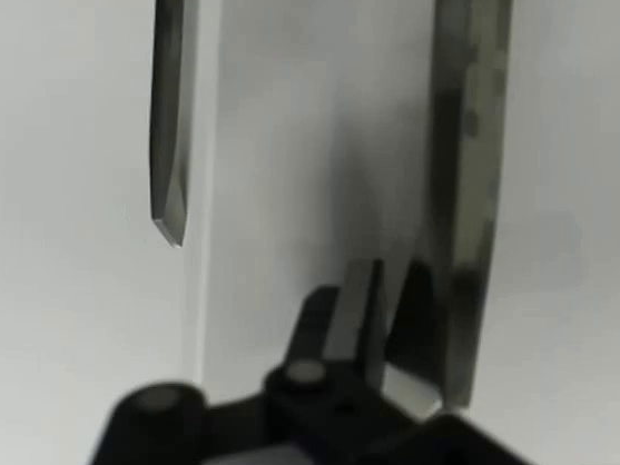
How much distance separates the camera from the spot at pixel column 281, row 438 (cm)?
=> About 11.4 cm
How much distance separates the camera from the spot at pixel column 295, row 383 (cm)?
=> About 11.6 cm
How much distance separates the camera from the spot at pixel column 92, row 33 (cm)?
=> About 46.2 cm
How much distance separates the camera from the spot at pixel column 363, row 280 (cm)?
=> About 14.6 cm
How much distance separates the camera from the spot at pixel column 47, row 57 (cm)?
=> About 46.9 cm
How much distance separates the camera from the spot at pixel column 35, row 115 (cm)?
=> About 47.5 cm
